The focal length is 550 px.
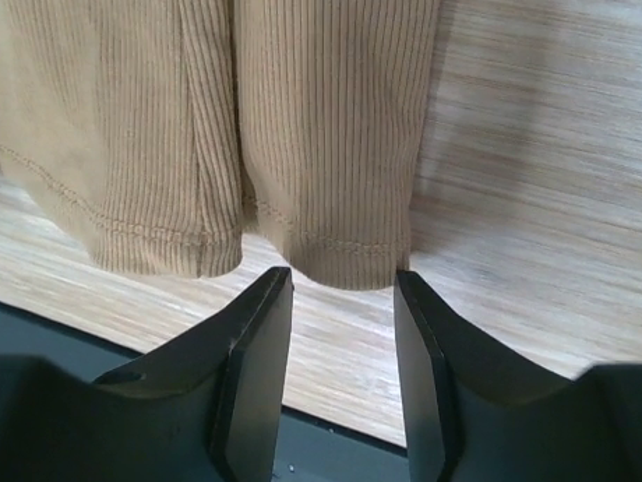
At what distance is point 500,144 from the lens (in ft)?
0.414

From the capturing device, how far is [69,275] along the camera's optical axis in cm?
22.6

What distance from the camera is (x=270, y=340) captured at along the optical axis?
0.110m

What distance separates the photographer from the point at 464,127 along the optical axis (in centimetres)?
12.7

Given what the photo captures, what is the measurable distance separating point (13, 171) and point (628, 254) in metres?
0.182

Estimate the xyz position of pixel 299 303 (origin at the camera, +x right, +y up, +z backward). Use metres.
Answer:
(-0.007, -0.021, -0.185)

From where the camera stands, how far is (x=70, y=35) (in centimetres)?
13.6

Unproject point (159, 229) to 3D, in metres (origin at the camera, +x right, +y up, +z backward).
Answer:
(-0.044, 0.003, -0.151)

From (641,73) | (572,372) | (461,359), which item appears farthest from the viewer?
(572,372)

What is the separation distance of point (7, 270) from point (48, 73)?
12.8 centimetres

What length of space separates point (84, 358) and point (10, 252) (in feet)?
0.189

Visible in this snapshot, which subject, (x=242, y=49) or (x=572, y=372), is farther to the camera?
(x=572, y=372)

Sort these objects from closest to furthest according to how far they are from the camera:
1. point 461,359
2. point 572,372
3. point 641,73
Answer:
point 461,359 < point 641,73 < point 572,372

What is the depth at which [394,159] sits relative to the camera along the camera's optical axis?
0.128 m

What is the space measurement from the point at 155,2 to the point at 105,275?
0.126 meters

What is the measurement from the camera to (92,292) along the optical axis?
0.742 feet

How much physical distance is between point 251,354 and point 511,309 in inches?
3.52

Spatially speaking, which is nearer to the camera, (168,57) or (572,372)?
(168,57)

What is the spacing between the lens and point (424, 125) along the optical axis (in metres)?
0.131

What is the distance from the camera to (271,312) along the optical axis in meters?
0.112

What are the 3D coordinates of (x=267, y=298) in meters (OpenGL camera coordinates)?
(-0.011, -0.012, -0.117)

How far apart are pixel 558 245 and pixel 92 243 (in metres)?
0.131

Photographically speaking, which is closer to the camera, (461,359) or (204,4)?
(461,359)
